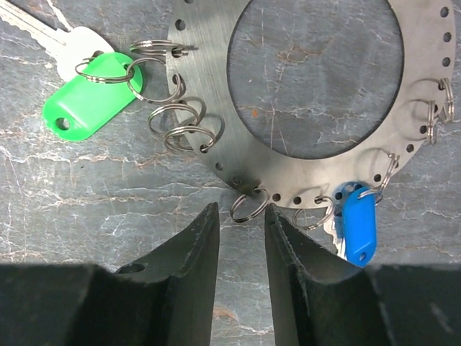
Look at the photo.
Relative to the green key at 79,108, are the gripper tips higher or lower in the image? Lower.
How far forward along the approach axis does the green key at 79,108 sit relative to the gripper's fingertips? 3cm.
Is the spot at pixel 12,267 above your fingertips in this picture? Nope.
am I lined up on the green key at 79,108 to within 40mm Nope.
